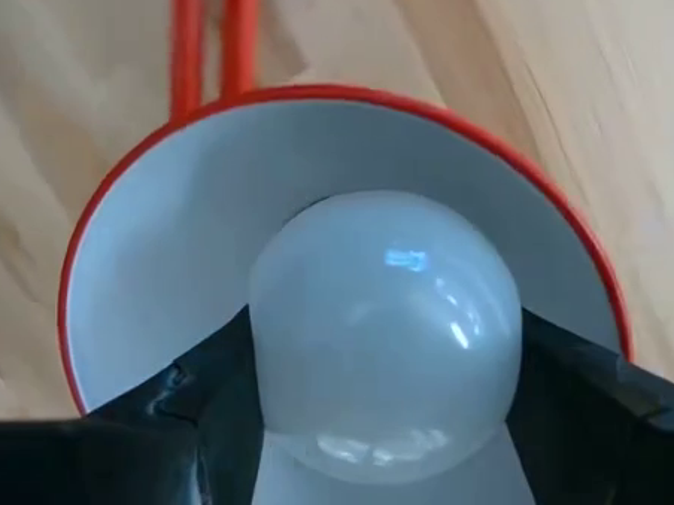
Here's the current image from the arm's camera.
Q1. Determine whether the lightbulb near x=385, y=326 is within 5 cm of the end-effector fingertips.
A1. Yes

